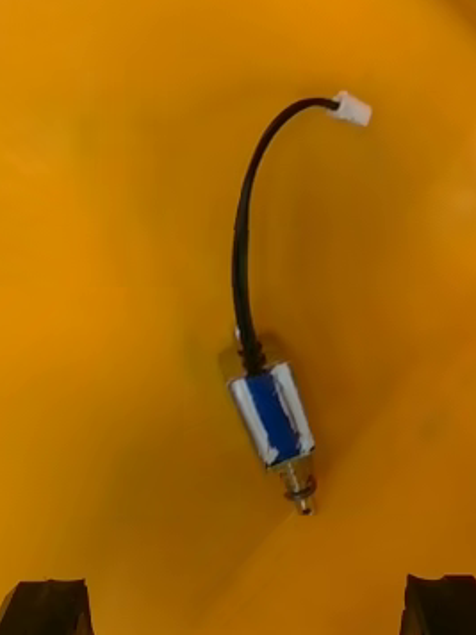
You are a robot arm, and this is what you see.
### Out of the spot at (122, 470) and the spot at (70, 209), which one is the farther away?
That would be the spot at (122, 470).

### From the spot at (473, 230), how far is the spot at (334, 512)?
Roughly 3.2 in in a straight line.

### distance from camera to the spot at (70, 414)?
Maybe 7.0 in.

### Under 4 in from the camera, the spot at (334, 512)? (Y/N)
N

### What is the true 3D distance from the spot at (70, 414) to the spot at (70, 209)?
I'd say 2.1 in.

### Of the spot at (473, 230) and the spot at (79, 569), is the latter farther from the camera? (Y/N)
Y

